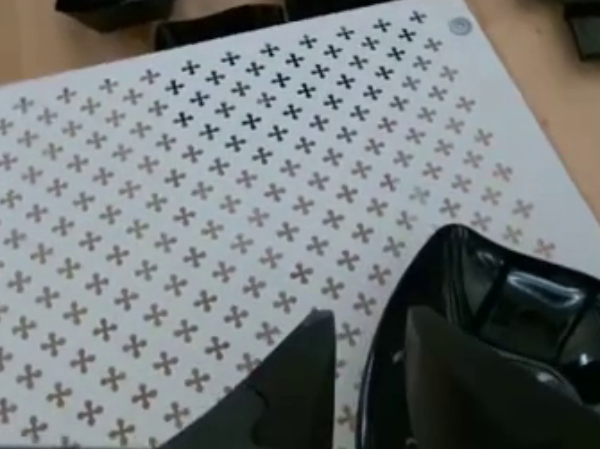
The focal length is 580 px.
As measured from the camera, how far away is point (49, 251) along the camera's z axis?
0.193m

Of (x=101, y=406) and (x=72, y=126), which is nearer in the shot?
(x=101, y=406)

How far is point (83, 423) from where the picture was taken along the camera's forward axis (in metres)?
0.168

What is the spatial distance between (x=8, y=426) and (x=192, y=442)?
13.4 centimetres

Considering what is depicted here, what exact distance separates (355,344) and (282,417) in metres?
0.115

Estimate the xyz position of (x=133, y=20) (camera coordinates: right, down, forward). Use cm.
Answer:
(-11.9, -14.6, 41.8)

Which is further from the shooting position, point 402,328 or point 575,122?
point 575,122

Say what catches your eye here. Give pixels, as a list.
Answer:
- wavy black dish (541, 374)

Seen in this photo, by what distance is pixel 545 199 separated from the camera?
0.659 feet

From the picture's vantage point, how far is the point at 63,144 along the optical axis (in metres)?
0.213

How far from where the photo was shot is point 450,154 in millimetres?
209

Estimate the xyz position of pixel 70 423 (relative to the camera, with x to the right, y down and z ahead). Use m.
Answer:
(-0.066, 0.058, 0.168)

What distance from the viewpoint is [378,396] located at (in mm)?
143

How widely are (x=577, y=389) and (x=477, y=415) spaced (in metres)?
0.090

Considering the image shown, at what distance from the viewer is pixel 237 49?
23.5 centimetres

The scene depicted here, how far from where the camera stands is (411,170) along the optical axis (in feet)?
0.678

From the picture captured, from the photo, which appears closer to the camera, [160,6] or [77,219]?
[77,219]

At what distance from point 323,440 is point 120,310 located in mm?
123
